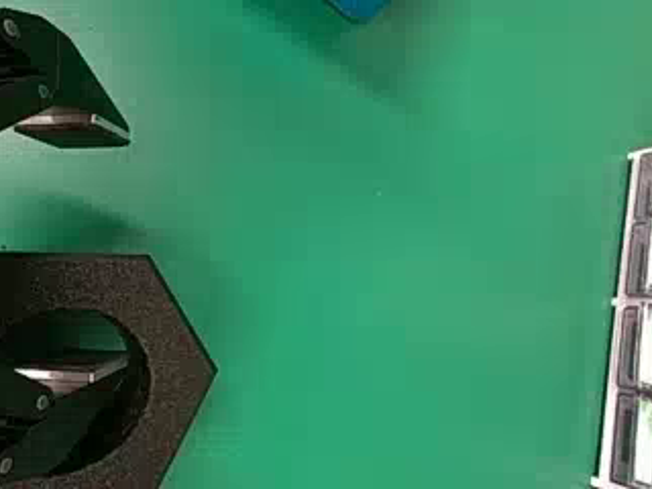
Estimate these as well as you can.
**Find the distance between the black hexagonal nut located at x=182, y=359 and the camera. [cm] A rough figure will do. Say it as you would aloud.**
Fifteen centimetres.

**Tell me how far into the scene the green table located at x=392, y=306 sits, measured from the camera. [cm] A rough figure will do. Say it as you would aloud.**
Twenty-seven centimetres.

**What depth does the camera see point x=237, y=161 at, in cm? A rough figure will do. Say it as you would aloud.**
Twenty-three centimetres.

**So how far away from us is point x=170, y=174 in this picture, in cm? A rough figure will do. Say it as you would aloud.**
Twenty-one centimetres.

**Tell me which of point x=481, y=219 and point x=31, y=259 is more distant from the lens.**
Point x=481, y=219.

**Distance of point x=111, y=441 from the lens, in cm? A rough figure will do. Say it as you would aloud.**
Fourteen centimetres.

